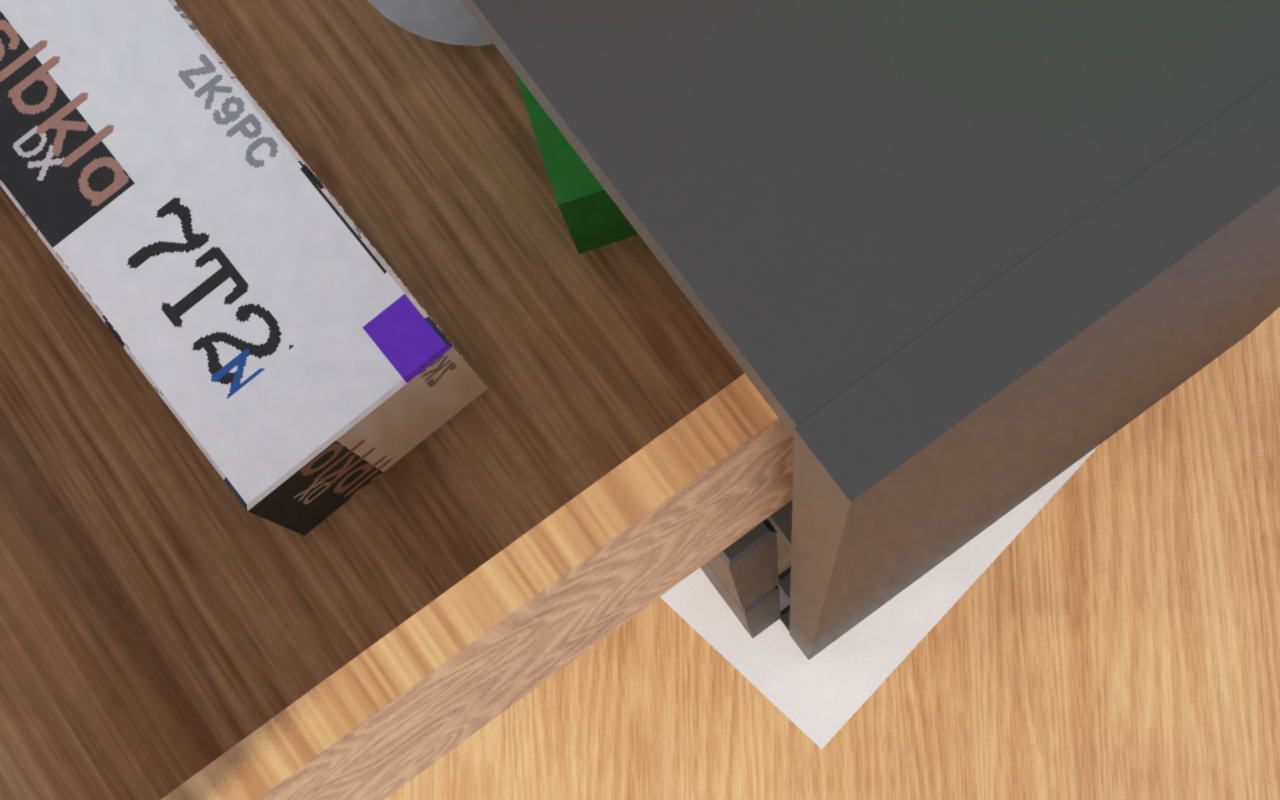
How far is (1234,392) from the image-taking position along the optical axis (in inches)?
24.22

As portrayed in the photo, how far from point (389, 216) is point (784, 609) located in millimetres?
286

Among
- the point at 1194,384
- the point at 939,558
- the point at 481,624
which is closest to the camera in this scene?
the point at 481,624

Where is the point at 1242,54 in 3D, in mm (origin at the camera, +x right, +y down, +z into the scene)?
(74, -42, 215)

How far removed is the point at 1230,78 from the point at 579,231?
5.90 inches

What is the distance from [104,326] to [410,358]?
8.4 centimetres

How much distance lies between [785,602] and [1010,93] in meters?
0.378

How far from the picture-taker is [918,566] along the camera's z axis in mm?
513

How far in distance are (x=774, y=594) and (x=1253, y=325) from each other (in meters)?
0.198

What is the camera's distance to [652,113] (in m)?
0.220

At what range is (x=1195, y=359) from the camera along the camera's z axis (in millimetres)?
507

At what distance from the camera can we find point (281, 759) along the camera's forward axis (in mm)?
244

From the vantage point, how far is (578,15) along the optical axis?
22.3cm

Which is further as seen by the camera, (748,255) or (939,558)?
(939,558)

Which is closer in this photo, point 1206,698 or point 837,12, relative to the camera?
point 837,12

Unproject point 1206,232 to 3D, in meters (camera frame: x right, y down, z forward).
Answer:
(0.068, -0.020, 0.211)

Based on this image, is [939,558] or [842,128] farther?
[939,558]

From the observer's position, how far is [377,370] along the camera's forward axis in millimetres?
311

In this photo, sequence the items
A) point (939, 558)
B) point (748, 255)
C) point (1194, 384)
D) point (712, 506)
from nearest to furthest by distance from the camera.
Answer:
point (748, 255)
point (712, 506)
point (939, 558)
point (1194, 384)

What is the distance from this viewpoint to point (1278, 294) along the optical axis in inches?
19.15

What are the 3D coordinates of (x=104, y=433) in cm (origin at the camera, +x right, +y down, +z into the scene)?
(-10.8, 0.7, 35.3)

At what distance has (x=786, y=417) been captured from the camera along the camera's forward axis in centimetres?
21.5

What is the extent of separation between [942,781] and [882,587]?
149 mm
